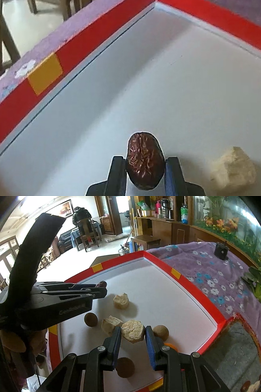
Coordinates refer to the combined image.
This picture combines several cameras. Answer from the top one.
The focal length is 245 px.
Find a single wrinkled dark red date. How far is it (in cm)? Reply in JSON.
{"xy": [145, 160], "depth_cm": 11.7}
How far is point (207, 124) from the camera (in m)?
0.16
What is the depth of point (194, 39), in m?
0.20
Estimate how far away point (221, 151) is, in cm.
14.6
